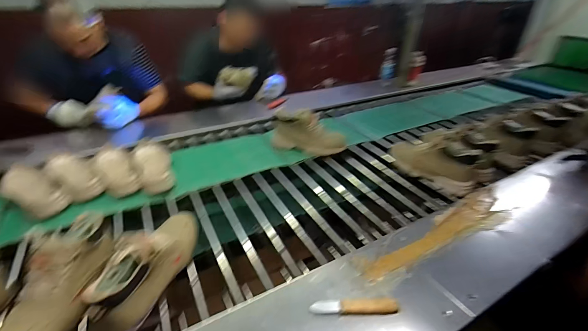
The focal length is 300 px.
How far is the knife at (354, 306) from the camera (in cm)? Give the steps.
Edges: (309, 306), (399, 306)
Actual size across the view ≈ 16.6 cm
Size in the image = 399 − 309 = 90 px
Distance = focal length × actual size / size in the image = 300 × 16.6 / 90 = 55.3 cm
